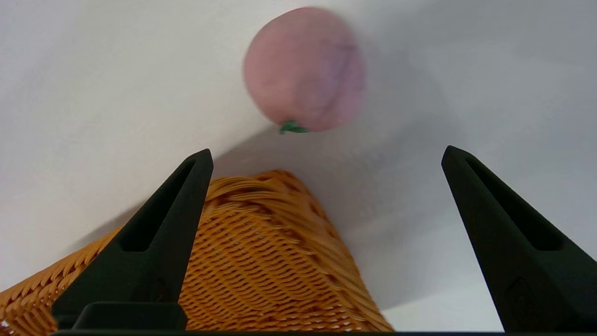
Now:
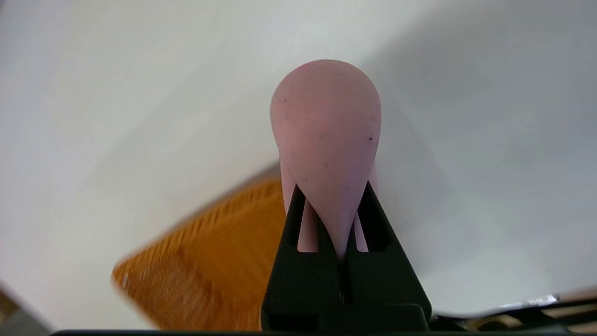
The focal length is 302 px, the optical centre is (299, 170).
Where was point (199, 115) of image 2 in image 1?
[116, 76]
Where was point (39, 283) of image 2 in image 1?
out of view
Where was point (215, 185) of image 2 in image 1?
[148, 180]
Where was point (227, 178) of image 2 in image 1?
[165, 169]
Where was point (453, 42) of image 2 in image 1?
out of view
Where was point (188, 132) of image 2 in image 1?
[101, 103]
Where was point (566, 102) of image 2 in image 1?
out of view
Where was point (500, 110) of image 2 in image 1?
[556, 76]
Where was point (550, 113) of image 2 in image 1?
out of view
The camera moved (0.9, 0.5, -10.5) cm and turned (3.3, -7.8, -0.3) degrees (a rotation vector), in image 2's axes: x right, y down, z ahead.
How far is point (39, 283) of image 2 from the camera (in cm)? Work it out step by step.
Same point in image 1: out of view, so can't triangulate
Depth by eye ≈ 60.7 cm
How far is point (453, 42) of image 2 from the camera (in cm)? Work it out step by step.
Same point in image 1: out of view, so can't triangulate
Depth by eye ≈ 27.3 cm
